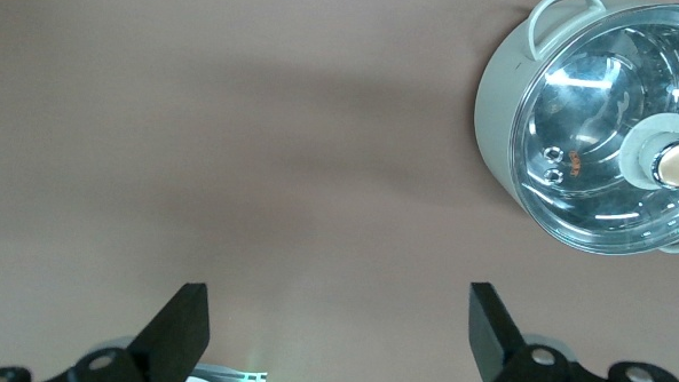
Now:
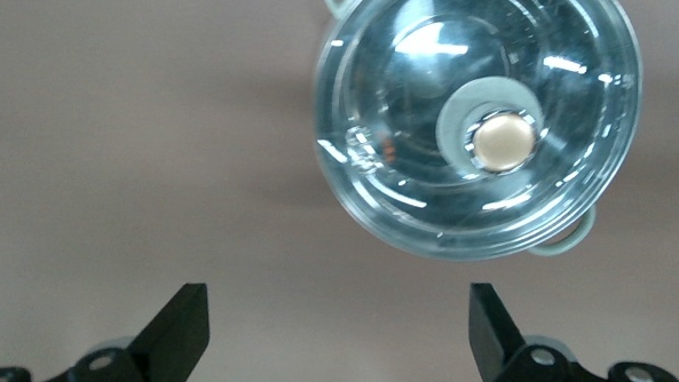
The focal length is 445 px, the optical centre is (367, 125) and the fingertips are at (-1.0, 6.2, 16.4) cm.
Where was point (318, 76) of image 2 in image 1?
[522, 104]
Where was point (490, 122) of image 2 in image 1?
[673, 149]
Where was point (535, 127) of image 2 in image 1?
out of view
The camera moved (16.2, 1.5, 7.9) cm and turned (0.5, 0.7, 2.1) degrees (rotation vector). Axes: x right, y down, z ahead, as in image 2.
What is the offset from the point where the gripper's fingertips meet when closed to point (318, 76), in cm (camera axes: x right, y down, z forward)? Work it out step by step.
Match in image 1: (522, 104)
Lens distortion: small
With the camera's turn undone = (522, 104) rotated by (-0.5, -0.7, -2.1) degrees = (515, 102)
Disparity in x = 515 - 318 = 197 px
Pixels from centre = 515 - 367 = 148 px
Depth = (focal length * move right - pixels from centre * move ahead) / disparity = (445 * 16.2 - 148 * 7.9) / 197 = (7209 - 1169.2) / 197 = 6039.8 / 197 = 30.7 cm
Right of the camera = (x - centre x) * depth / focal length = (318 - 367) * 30.7 / 445 = -3.4 cm
Down from the camera = (y - centre y) * depth / focal length = (76 - 125) * 30.7 / 445 = -3.4 cm
From the fingertips = (right, down, depth) - fingertips = (-3.4, -3.4, 30.7) - (-1.0, 6.2, 16.4) = (-2.4, -9.6, 14.3) cm
Between the fingers? no
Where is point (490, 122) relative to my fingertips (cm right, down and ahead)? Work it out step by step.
Match in image 1: (673, 149)
Lens distortion: small
With the camera's turn undone = (673, 149) rotated by (-0.5, -0.7, -2.1) degrees = (666, 142)
Disparity in x = 666 - 490 = 176 px
Pixels from centre = 666 - 367 = 299 px
Depth = (focal length * move right - pixels from centre * move ahead) / disparity = (445 * 16.2 - 299 * 7.9) / 176 = (7209 - 2362.1) / 176 = 4846.9 / 176 = 27.5 cm
Right of the camera = (x - centre x) * depth / focal length = (490 - 367) * 27.5 / 445 = 7.6 cm
Down from the camera = (y - centre y) * depth / focal length = (122 - 125) * 27.5 / 445 = -0.2 cm
From the fingertips = (right, down, depth) - fingertips = (7.6, -0.2, 27.5) - (-1.0, 6.2, 16.4) = (8.6, -6.4, 11.1) cm
Between the fingers? no
